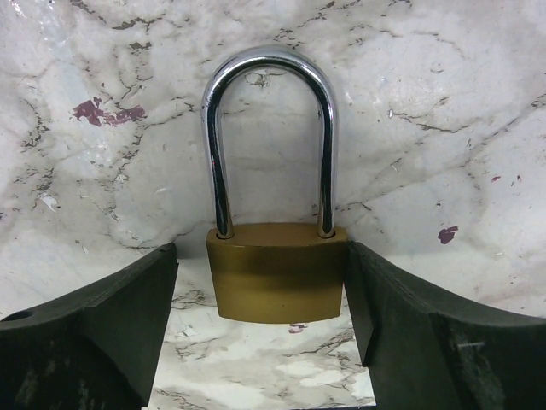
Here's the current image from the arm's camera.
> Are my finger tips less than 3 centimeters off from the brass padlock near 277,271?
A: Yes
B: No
A
